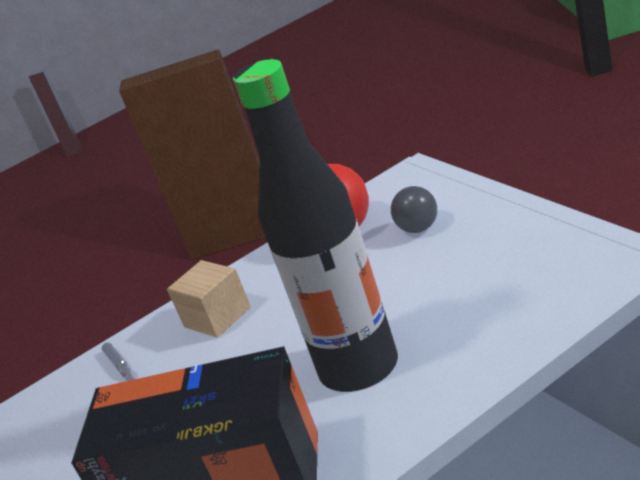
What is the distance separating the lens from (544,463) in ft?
2.749

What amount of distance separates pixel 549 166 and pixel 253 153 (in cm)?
85.4

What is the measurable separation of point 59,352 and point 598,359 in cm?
205.7

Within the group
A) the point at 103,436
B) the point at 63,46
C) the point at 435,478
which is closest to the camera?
the point at 103,436

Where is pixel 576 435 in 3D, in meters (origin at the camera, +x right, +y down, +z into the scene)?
(0.235, 0.179, 0.854)

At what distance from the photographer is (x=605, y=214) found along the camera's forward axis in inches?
94.94

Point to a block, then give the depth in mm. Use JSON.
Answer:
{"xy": [209, 298], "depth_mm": 732}

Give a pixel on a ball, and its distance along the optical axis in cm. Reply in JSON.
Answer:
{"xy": [413, 209], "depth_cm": 76.7}

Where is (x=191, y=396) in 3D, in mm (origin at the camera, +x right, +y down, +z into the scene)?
(-78, 95, 565)

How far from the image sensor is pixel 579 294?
66.3 cm

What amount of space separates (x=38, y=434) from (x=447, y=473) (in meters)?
0.371

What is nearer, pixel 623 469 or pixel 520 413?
pixel 623 469

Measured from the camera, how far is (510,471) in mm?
841

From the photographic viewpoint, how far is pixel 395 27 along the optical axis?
4.025 metres

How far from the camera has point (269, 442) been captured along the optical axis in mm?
536

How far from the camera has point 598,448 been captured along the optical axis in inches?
32.85

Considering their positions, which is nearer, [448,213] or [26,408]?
[26,408]

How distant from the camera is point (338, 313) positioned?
0.610 metres

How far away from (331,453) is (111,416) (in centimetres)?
14.2
